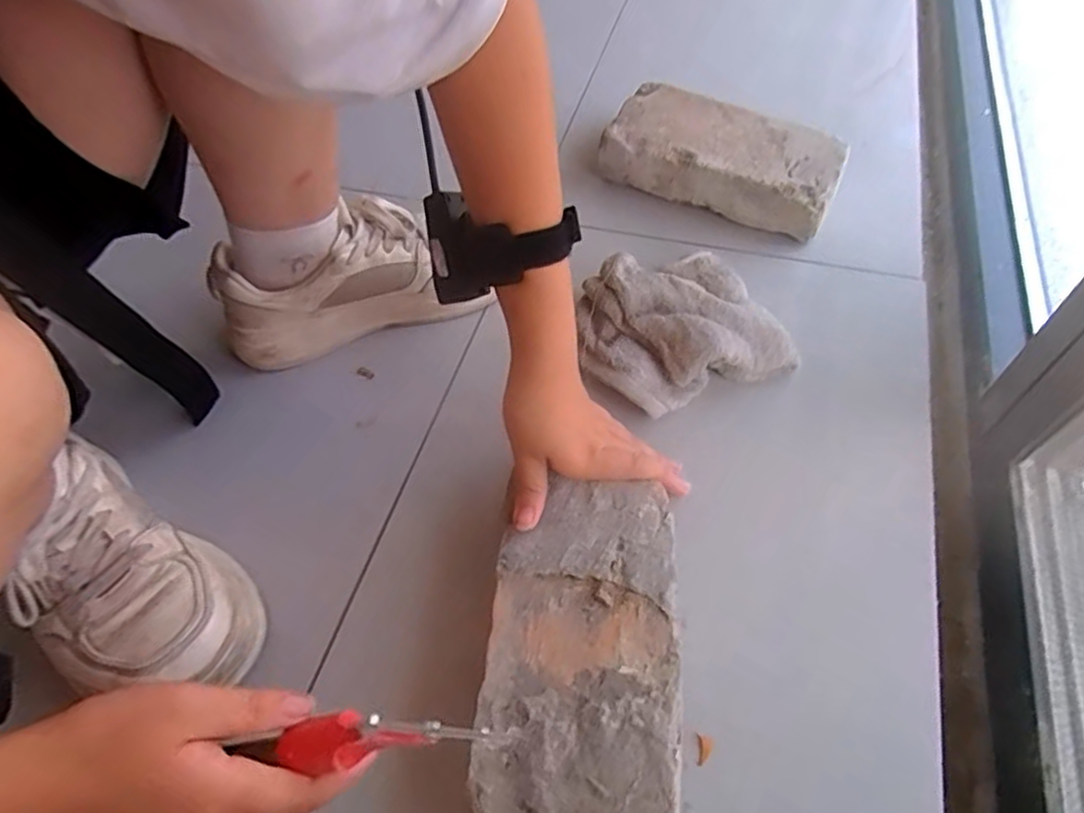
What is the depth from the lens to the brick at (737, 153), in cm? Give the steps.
Opposite edges: (606, 126), (834, 196)
Real size across the view ≈ 25.1 cm
Size in pixels = √((834 − 606)² + (196 − 126)²) = 239 px
Focal length ≈ 640 px
Distance = focal length × real size ÷ size in pixels = 640 × 25.1 ÷ 239 = 67.2 cm
